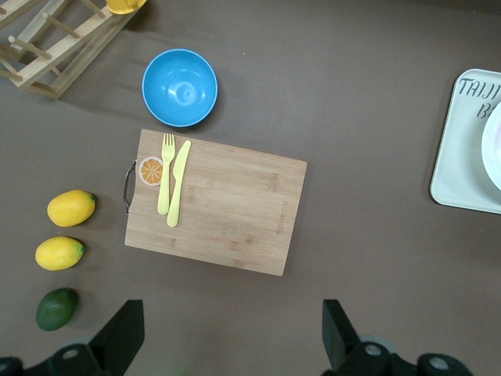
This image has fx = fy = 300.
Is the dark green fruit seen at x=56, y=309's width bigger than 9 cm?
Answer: no
